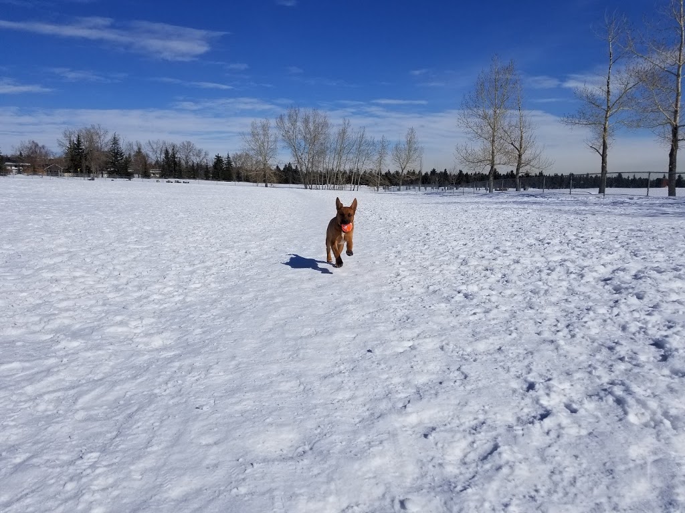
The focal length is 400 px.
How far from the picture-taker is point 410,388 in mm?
3367

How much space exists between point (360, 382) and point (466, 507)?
1.45 m

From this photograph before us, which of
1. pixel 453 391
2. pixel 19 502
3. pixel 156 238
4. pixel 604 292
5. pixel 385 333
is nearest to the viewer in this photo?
pixel 19 502

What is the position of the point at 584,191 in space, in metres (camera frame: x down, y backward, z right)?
(-5.19, -31.45, 19.30)

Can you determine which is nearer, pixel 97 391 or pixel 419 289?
pixel 97 391

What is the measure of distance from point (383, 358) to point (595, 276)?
417 cm

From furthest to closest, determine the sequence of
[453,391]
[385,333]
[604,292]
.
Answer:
[604,292] > [385,333] > [453,391]

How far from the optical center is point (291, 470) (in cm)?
246

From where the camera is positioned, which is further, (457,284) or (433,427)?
(457,284)

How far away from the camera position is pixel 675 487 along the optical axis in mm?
2227

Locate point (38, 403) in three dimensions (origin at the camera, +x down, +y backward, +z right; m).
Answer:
(1.23, -3.30, -2.54)

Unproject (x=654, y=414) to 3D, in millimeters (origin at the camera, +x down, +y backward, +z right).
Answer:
(1146, -2861, 2260)

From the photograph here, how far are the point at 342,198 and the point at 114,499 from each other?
130 feet

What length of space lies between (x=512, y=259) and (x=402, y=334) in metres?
4.13

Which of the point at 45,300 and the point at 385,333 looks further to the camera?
the point at 45,300

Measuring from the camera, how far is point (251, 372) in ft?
12.3

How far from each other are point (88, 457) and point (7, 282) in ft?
18.6

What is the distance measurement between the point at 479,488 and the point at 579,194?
1207 inches

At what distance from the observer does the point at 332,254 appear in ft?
29.2

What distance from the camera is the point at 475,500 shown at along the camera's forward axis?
7.25 feet

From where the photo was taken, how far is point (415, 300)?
18.5 ft

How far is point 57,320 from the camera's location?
5.21m

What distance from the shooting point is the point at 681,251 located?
7.27 meters
